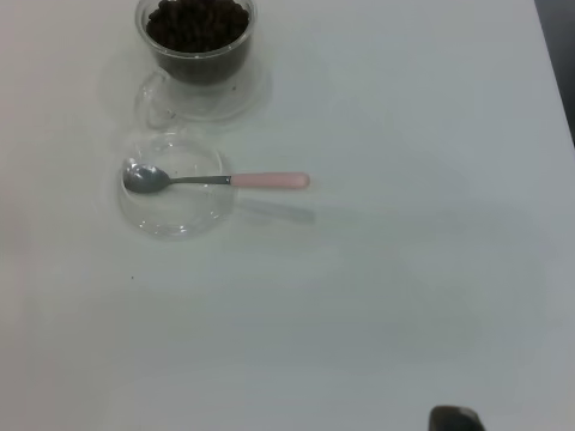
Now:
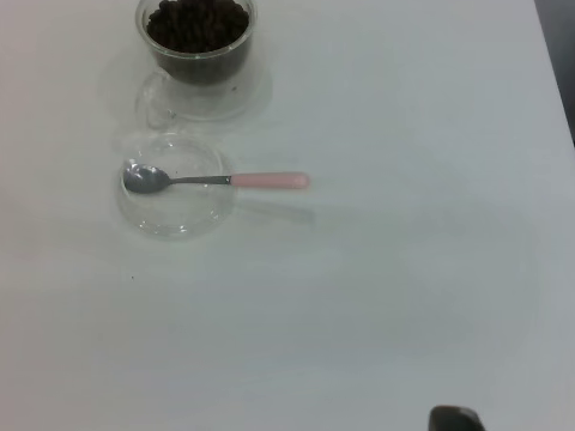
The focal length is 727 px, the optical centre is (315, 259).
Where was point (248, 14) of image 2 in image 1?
[248, 14]
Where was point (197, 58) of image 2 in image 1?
[196, 57]
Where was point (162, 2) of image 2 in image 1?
[161, 2]
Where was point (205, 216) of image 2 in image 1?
[205, 216]
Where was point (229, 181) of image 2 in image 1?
[229, 181]
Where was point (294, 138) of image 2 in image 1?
[294, 138]
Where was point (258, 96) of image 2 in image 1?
[258, 96]
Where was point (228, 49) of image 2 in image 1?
[227, 49]
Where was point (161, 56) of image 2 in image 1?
[160, 56]
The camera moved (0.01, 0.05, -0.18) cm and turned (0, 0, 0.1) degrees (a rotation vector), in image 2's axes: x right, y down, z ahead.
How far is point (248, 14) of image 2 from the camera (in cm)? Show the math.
In image 1: (248, 14)
Lens distortion: small
Corrected for the turn = (248, 14) rotated by (0, 0, -0.1) degrees = (248, 14)
Disparity in x = 248 - 248 = 0 px, too small to triangulate
Depth ≈ 55.9 cm
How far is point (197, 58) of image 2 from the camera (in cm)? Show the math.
In image 1: (196, 57)
Lens distortion: small
Corrected for the turn = (196, 57) rotated by (0, 0, -0.1) degrees = (196, 57)
Disparity in x = 196 - 197 = -1 px, too small to triangulate
Depth ≈ 52.7 cm
